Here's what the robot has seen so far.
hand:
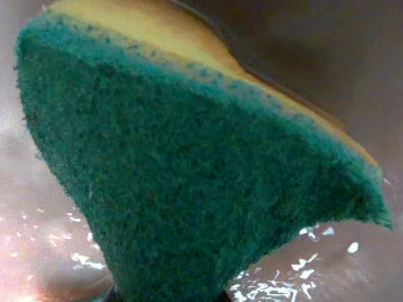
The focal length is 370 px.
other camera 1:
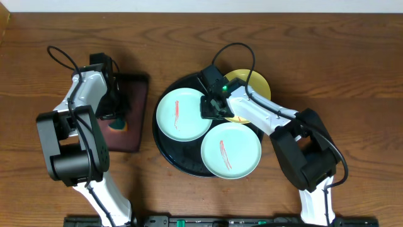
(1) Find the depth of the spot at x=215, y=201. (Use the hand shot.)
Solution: 63 mm
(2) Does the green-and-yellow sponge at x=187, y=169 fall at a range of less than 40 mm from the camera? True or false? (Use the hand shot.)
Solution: false
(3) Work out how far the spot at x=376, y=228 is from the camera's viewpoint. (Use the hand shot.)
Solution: 97 mm
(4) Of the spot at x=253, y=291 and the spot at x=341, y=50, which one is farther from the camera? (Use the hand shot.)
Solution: the spot at x=253, y=291
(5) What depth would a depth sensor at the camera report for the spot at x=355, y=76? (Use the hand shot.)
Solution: 80 mm
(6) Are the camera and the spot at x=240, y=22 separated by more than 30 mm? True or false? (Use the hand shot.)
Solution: true
